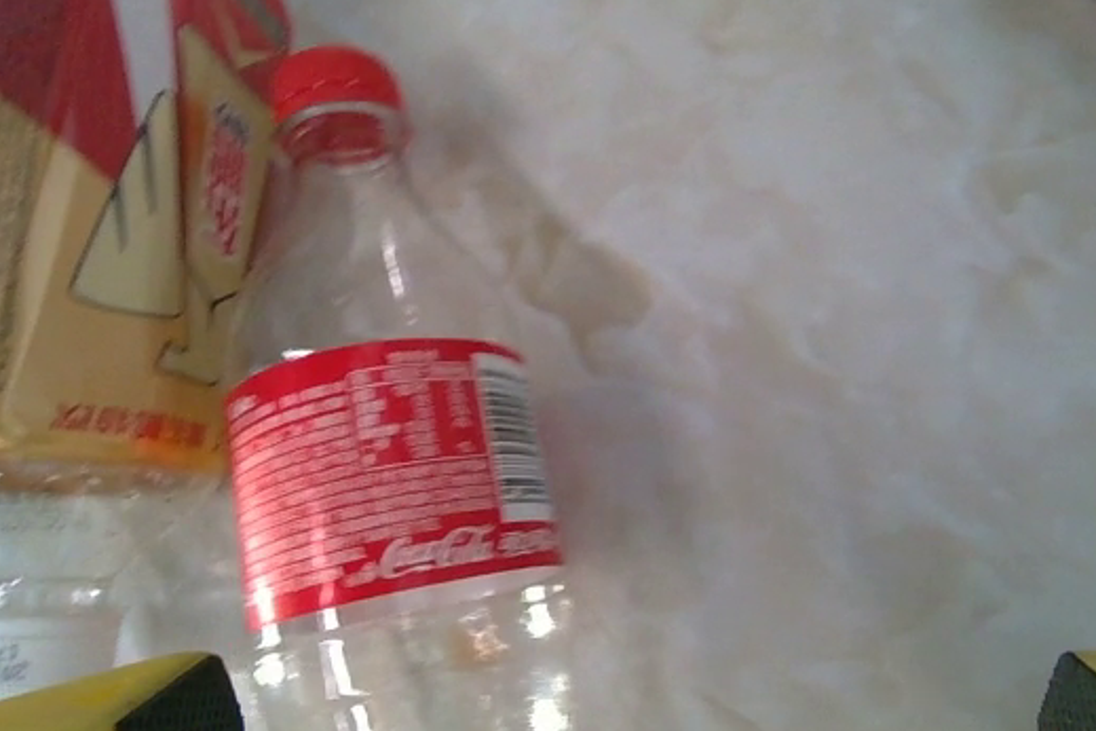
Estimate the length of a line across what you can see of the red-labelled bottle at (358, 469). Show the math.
Real span ≈ 5.7 cm
Opposite edges: (235, 482), (542, 452)
Span in pixels = sqrt((542 - 235)^2 + (482 - 452)^2) = 308 px
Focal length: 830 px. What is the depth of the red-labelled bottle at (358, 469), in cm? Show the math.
Depth = focal length * real span / span in pixels = 830 * 5.7 / 308 = 15.4 cm
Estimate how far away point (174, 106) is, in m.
0.180
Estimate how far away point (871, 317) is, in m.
0.203
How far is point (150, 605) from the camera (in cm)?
20.2
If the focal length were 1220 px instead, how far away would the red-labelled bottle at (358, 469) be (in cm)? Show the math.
Depth = focal length * real span / span in pixels = 1220 * 5.7 / 308 = 22.6 cm
